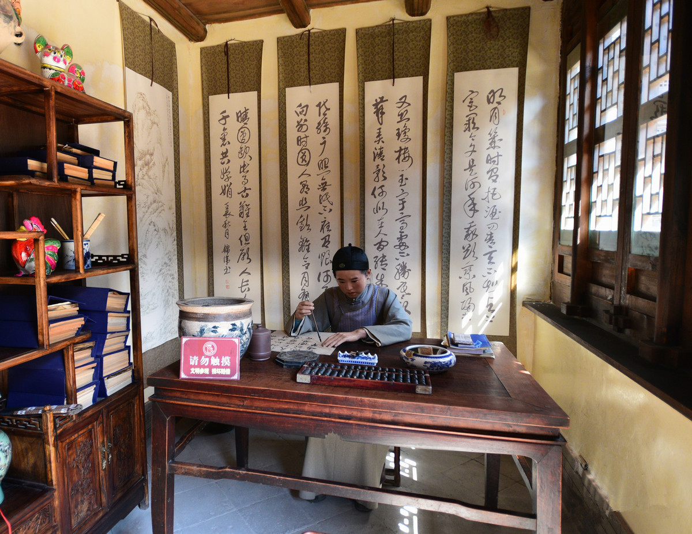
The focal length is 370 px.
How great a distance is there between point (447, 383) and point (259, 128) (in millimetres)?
2779

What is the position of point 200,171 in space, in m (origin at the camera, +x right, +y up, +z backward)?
(-1.37, 0.90, -3.53)

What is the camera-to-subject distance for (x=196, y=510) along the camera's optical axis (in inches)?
82.4

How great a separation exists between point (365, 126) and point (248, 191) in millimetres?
1194

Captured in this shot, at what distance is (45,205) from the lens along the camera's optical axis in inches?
79.3

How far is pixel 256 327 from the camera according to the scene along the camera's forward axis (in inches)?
72.4

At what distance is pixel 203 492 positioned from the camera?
2.25m

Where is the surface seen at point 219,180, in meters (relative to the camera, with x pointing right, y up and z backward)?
(-1.16, 0.80, -3.45)

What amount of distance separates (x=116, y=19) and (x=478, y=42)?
2639 mm

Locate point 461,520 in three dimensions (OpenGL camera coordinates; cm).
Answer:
(63, -137, -203)

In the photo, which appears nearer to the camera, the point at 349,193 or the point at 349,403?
the point at 349,403

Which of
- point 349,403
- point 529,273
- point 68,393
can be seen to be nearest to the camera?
point 349,403

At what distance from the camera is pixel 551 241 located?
2.94m

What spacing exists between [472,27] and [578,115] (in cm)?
112

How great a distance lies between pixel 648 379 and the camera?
1.39 metres

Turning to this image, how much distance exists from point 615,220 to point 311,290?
2.25 meters

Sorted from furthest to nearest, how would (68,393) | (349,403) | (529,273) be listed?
(529,273) > (68,393) > (349,403)

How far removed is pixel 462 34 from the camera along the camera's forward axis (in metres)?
2.91

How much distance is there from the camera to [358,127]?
125 inches

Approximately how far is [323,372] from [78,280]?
5.46 feet

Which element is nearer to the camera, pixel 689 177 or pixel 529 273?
pixel 689 177

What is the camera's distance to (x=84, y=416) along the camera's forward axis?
5.77 ft

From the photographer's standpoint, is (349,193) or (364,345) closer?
(364,345)
